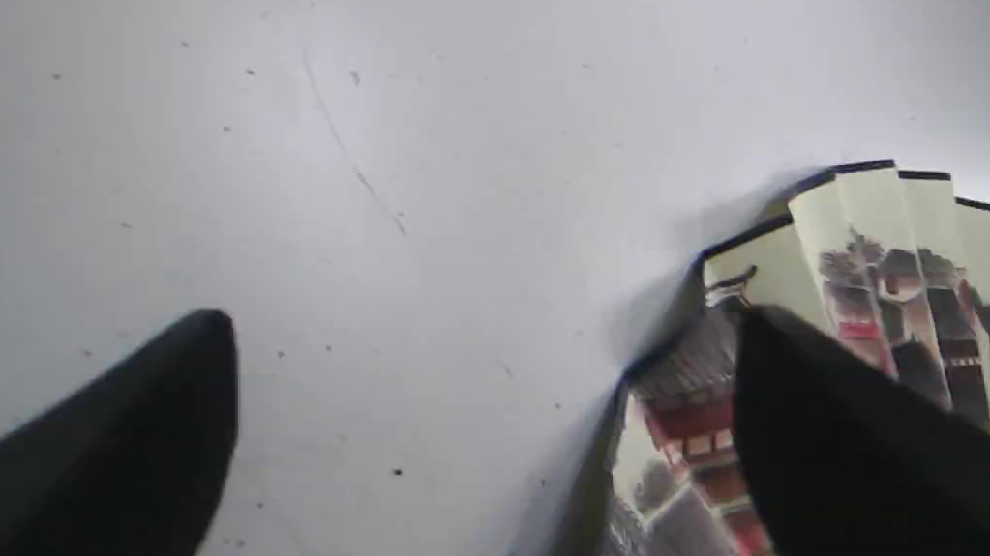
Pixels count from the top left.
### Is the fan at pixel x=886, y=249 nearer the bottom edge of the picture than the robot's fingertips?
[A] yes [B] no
B

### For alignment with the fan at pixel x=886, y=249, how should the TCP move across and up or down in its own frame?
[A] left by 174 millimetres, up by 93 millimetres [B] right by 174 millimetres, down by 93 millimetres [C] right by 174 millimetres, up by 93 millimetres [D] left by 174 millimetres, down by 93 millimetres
B

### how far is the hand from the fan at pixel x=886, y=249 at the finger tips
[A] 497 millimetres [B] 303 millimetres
B

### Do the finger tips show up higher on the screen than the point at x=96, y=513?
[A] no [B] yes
B

